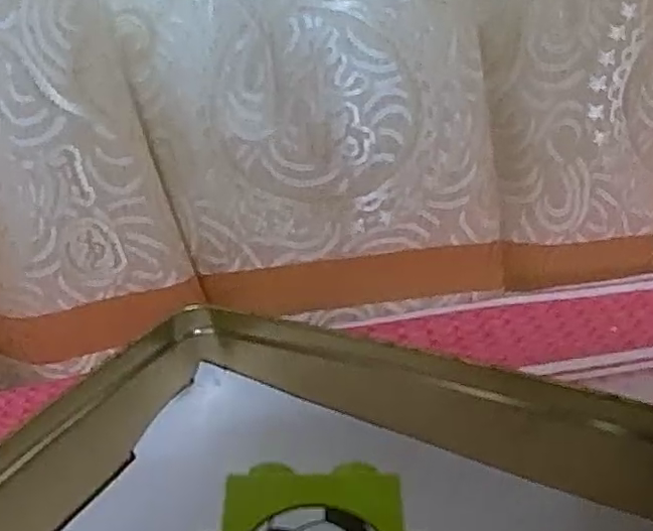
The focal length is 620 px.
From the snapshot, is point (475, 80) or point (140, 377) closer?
point (140, 377)

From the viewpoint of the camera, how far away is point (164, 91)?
274 mm

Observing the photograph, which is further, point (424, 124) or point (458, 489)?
point (424, 124)

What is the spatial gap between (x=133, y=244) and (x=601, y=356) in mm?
230

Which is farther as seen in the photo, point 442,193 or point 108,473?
point 442,193

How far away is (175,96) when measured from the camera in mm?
275

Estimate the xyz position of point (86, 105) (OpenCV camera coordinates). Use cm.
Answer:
(-10.1, -7.3, 24.6)

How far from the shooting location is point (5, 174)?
0.834 ft

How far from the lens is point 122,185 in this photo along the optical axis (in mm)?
267

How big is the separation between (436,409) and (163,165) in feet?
0.56

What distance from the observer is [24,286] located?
0.29 m

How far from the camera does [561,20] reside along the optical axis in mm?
273

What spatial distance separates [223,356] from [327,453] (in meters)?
0.06

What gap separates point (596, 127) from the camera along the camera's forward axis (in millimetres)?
297

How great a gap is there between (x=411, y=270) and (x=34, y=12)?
0.718ft

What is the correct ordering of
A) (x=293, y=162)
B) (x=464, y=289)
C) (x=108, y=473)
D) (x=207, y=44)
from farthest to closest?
(x=464, y=289) → (x=293, y=162) → (x=207, y=44) → (x=108, y=473)

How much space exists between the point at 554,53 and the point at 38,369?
31.7cm

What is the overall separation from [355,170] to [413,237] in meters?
0.05

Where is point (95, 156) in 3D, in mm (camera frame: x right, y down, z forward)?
(-101, -51, 257)

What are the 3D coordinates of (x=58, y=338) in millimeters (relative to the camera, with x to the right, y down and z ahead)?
(-140, 34, 299)

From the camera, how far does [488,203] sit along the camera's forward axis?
0.30 m

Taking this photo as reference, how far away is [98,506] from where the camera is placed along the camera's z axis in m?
0.21

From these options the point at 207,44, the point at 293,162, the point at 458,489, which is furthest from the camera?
the point at 293,162
